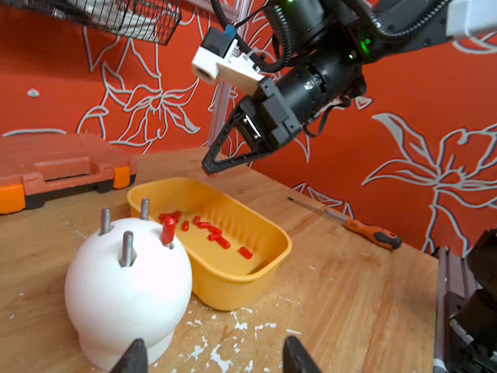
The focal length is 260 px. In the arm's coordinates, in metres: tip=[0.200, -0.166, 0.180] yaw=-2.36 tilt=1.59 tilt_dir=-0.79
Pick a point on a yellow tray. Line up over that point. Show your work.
Yellow tray: at (230, 279)
Spot straight below the gripper: below the picture
Offset right in the picture ≈ 0.040 m
Offset up in the picture ≈ 0.163 m
Picture right, in the arm's axes = (cos(yaw), sin(yaw)) = (cos(-2.36), sin(-2.36)) = (-0.710, -0.704)
Picture up, in the arm's axes = (-sin(yaw), cos(yaw)) = (0.704, -0.710)
Move = offset right * picture right + offset up * picture up = 0.040 * (-0.710, -0.704) + 0.163 * (0.704, -0.710) = (0.086, -0.144) m
Target = tip + move = (0.200, -0.166) + (0.086, -0.144) = (0.286, -0.310) m
Distance to move = sqrt(0.086^2 + (-0.144)^2) = 0.168 m
Lined up already (within 0.02 m)? 0.168 >= 0.02, so no
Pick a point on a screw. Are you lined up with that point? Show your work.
Screw: at (144, 213)
Spot straight below the gripper: below the picture
Offset right in the picture ≈ -0.059 m
Offset up in the picture ≈ 0.166 m
Picture right, in the arm's axes = (cos(yaw), sin(yaw)) = (cos(-2.36), sin(-2.36)) = (-0.710, -0.704)
Picture up, in the arm's axes = (-sin(yaw), cos(yaw)) = (0.704, -0.710)
Move = offset right * picture right + offset up * picture up = -0.059 * (-0.710, -0.704) + 0.166 * (0.704, -0.710) = (0.159, -0.076) m
Target = tip + move = (0.200, -0.166) + (0.159, -0.076) = (0.359, -0.242) m
Distance to move = sqrt(0.159^2 + (-0.076)^2) = 0.176 m
Lined up (within 0.02 m)? 0.176 >= 0.02, so no
